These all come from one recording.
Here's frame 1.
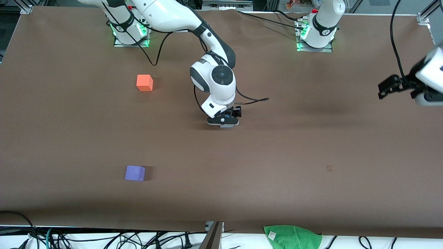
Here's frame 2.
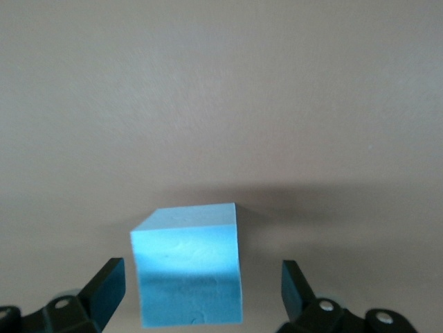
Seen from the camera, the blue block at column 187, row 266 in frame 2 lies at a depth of 5.7 in.
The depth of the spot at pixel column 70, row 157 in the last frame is 8.2 in.
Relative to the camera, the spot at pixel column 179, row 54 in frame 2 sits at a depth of 7.9 in.
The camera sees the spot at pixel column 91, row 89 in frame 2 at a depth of 8.0 in.
